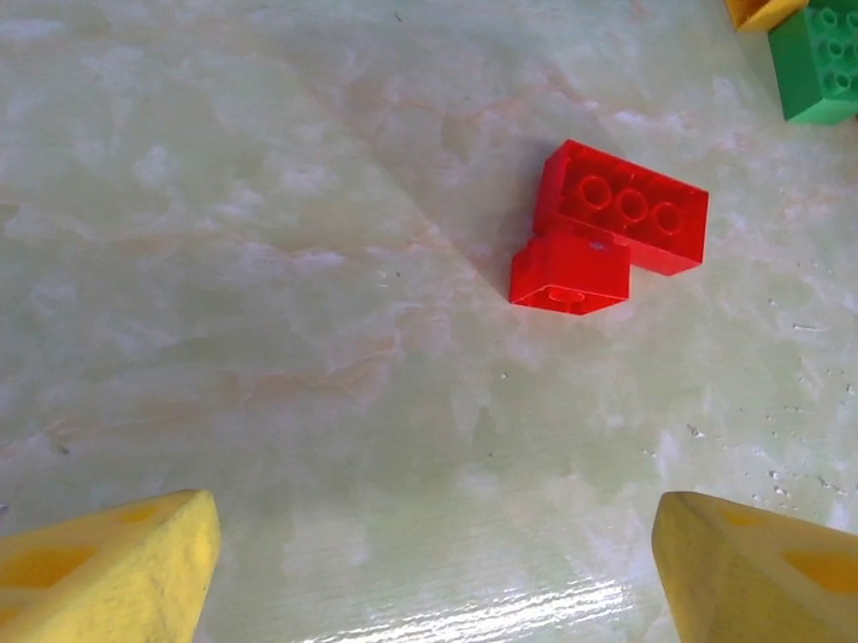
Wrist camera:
Looking at the green lego near (814, 46), you'd find the gripper off to the left in this shot.
Along the image's vertical axis, the green lego near (814, 46) is displaced from the red lego near (597, 194) in this direction: up.
Since the red lego near (597, 194) won't move, the green lego near (814, 46) must go to the left in the image to meet it.
